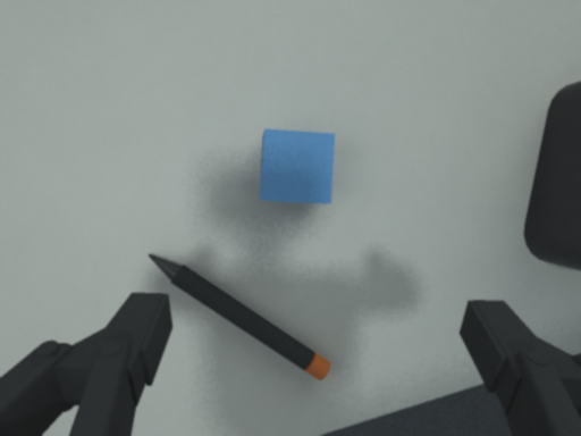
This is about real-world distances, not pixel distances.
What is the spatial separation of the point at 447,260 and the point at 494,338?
7.14 inches

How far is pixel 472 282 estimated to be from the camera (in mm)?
286

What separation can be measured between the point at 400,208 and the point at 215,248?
0.12m

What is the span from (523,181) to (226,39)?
217 mm

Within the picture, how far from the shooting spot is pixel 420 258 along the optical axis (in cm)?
28.1

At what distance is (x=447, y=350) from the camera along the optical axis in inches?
11.34

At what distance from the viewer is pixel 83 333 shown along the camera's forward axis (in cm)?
26.3

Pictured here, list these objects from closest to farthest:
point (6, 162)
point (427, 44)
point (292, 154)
point (292, 154)
point (6, 162)
point (427, 44)

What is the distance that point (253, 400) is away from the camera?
0.28m

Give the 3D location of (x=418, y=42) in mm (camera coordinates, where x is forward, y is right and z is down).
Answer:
(271, 82, -113)

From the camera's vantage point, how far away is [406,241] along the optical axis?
0.28 metres

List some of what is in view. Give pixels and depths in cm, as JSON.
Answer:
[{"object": "marker", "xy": [243, 317], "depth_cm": 25.9}, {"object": "block", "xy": [296, 166], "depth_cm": 23.0}]

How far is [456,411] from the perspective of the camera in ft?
4.28

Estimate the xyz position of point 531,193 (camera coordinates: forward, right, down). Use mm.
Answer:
(285, 164, -17)

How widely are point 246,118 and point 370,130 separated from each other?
0.08 metres

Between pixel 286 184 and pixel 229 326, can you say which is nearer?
pixel 286 184

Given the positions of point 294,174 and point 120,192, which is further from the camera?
point 120,192

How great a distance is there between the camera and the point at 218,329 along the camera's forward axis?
0.27 m
